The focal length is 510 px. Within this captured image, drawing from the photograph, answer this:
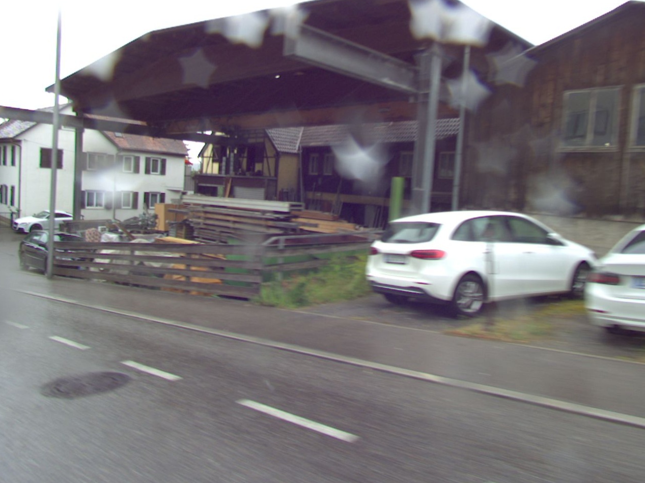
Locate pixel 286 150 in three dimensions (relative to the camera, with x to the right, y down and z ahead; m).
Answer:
(-2.28, -5.63, 32.04)

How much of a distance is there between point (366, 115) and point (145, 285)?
11009 mm

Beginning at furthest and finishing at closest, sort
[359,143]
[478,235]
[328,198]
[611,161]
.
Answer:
[328,198] > [359,143] > [611,161] > [478,235]

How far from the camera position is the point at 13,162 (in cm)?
3247

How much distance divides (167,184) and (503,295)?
115ft

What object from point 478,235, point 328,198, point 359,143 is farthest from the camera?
point 328,198

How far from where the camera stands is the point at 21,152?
31424 millimetres

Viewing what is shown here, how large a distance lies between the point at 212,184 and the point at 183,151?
7072 mm

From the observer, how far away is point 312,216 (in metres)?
16.8

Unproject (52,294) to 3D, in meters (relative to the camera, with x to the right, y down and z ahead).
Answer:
(-6.20, 1.18, 11.53)

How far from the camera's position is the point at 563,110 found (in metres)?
10.7

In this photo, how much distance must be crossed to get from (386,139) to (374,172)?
6.72 ft

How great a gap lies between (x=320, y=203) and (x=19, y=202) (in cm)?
1926

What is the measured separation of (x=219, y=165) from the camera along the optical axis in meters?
35.6

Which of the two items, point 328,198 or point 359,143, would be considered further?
point 328,198

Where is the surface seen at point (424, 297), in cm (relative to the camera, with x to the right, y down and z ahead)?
(147, 77, 739)

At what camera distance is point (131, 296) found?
10867 mm

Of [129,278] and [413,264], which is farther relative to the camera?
[129,278]

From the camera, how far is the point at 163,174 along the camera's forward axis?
3888 centimetres

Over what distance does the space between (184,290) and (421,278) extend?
16.5 feet

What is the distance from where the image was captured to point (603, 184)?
33.5 ft

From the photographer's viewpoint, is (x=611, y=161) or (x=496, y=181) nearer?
(x=611, y=161)

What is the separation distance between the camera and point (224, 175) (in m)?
33.8
